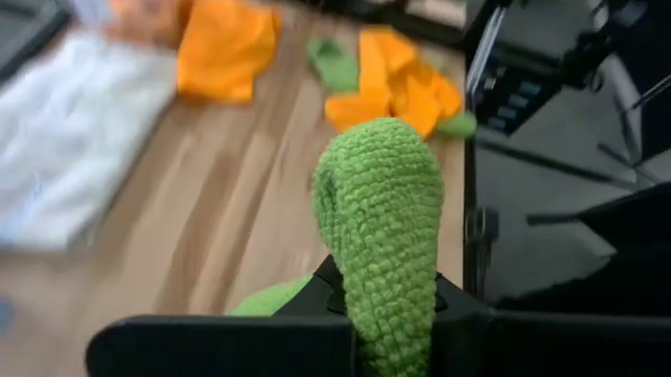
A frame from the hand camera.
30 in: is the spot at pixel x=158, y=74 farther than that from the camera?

No

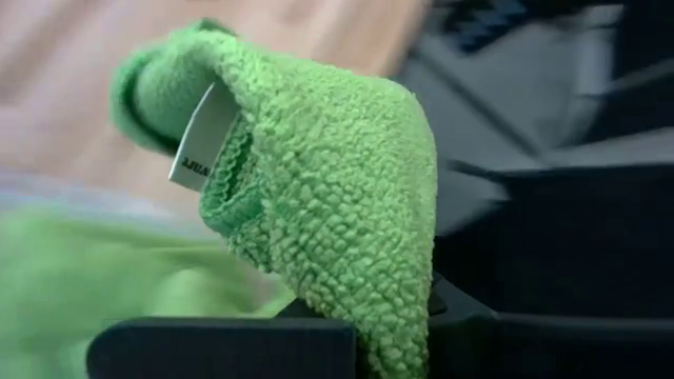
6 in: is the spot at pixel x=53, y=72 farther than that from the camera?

Yes

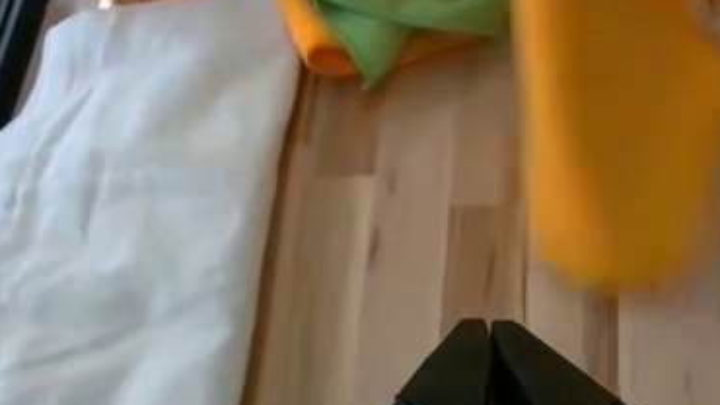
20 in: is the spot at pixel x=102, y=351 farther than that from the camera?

No

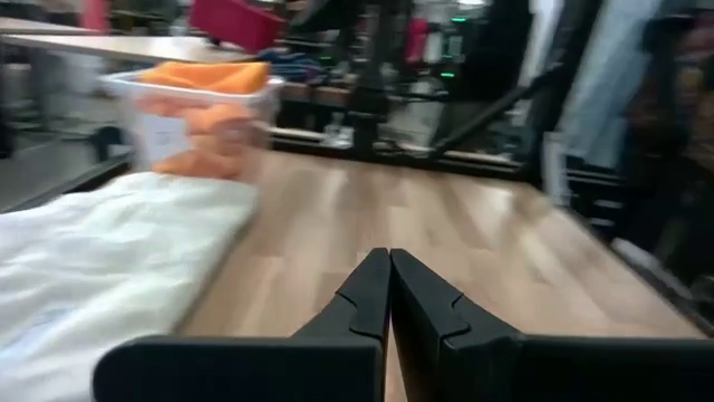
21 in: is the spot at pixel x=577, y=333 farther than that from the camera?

No

